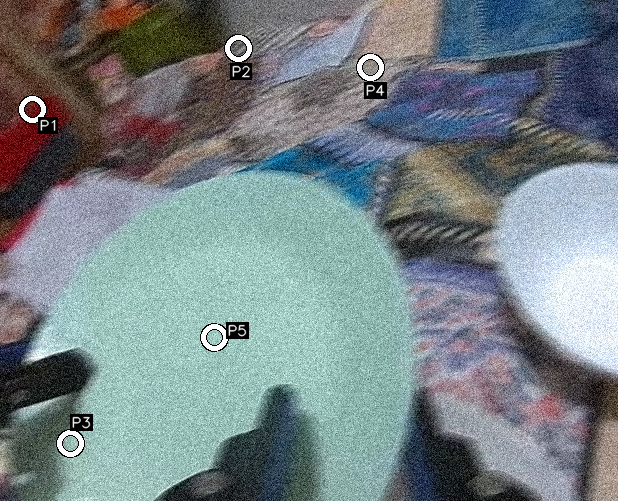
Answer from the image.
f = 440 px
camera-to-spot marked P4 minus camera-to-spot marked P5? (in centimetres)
About 45.5 cm

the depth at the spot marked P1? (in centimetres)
About 91.2 cm

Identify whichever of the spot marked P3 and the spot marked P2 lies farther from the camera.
The spot marked P2

